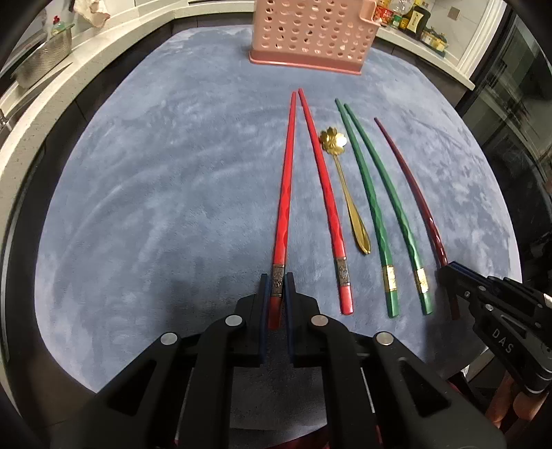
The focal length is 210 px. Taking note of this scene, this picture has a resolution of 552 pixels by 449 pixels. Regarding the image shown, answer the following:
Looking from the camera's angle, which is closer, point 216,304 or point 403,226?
point 216,304

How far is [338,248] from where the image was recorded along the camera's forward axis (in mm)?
145

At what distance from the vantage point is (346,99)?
0.742 feet

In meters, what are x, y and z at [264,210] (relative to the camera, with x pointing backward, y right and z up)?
(-0.153, -0.009, 0.010)

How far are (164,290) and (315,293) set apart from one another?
102 mm

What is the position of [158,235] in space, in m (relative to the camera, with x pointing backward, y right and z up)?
(-0.136, -0.085, -0.008)

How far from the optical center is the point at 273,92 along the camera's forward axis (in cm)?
21.3

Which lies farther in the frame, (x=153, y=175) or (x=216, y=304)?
(x=153, y=175)

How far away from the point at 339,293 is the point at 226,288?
76 mm

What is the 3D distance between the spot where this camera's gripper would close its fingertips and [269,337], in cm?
3.8

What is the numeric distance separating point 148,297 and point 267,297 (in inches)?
3.33

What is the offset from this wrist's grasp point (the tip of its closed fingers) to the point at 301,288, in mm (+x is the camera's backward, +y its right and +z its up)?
(-4, 16, -7)

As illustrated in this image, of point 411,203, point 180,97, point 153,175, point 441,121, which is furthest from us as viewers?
point 441,121

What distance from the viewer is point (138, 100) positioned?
0.194m

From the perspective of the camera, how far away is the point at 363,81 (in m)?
0.261

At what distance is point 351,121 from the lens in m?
0.208

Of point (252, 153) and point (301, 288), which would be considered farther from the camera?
point (252, 153)

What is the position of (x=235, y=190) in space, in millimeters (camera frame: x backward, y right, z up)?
(-156, -31, 26)

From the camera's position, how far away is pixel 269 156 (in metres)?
0.172

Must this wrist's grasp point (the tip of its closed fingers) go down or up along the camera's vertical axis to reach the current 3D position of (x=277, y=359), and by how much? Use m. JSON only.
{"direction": "down", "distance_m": 0.050}

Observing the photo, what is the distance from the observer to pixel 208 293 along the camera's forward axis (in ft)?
0.413

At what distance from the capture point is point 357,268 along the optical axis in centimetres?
14.3

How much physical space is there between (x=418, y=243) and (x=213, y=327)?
17.4 cm

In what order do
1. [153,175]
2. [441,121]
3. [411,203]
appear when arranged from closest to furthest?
[153,175], [411,203], [441,121]

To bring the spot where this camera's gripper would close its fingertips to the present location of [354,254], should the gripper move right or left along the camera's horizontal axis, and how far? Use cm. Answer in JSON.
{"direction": "right", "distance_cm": 5.7}

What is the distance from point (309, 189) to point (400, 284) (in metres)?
0.104

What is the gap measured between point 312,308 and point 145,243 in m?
0.121
